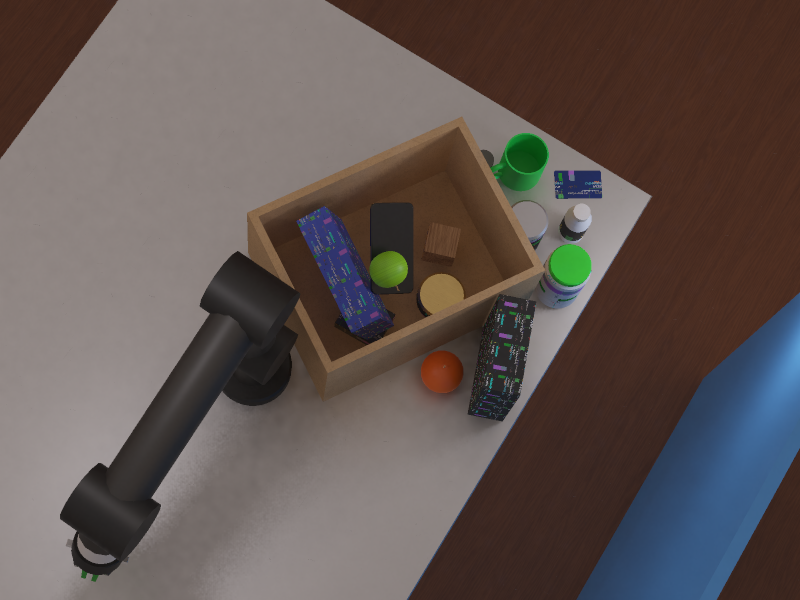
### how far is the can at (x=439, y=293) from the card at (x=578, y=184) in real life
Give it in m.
distance from the card at (x=578, y=184) to the can at (x=439, y=293) is roughly 0.34 meters

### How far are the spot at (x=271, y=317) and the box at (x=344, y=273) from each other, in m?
Between the spot at (x=271, y=317) and the box at (x=344, y=273), the distance is 0.37 meters.

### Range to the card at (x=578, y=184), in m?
The depth at the card at (x=578, y=184) is 3.06 meters.

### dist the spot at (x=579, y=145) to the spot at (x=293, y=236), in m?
Measured in 3D, the distance from the spot at (x=579, y=145) to the spot at (x=293, y=236) is 1.14 meters.

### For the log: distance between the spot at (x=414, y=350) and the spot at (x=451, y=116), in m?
In the real scene, the spot at (x=414, y=350) and the spot at (x=451, y=116) are separated by 0.47 meters, point to point.

